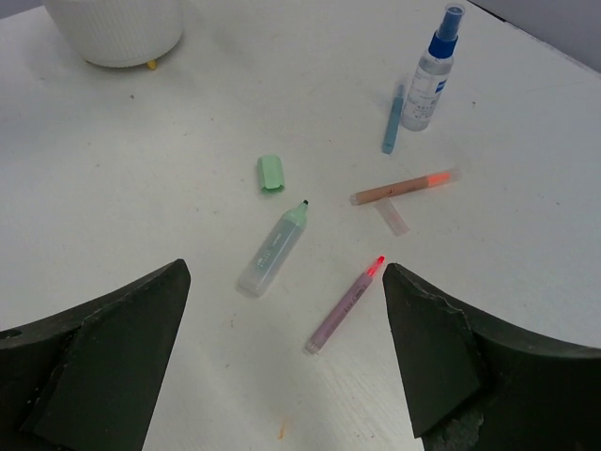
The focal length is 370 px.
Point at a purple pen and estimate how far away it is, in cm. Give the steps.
Position in the image: (349, 300)
Edges: (308, 352), (383, 255)
Span in pixels = sqrt((383 - 308)^2 + (352 - 255)^2) = 123 px
Actual span ≈ 10.8 cm
Depth = focal length * actual span / span in pixels = 370 * 10.8 / 123 = 32.5 cm
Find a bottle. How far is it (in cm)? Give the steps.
Position in the image: (435, 65)
Edges: (420, 61), (449, 72)
Span in pixels = sqrt((449 - 420)^2 + (72 - 61)^2) = 31 px
Actual span ≈ 3.0 cm
Depth = focal length * actual span / span in pixels = 370 * 3.0 / 31 = 35.8 cm
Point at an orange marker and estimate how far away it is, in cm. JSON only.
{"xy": [437, 178], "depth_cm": 37.5}
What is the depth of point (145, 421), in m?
0.112
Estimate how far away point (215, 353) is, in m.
0.294
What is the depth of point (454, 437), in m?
0.086
